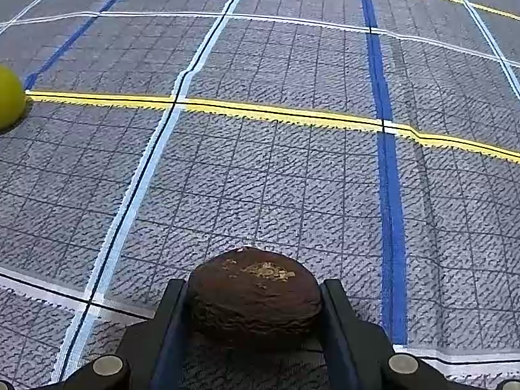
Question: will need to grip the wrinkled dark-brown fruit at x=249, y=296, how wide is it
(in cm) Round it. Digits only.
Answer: 4

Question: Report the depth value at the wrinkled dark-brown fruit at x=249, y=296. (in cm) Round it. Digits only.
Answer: 10

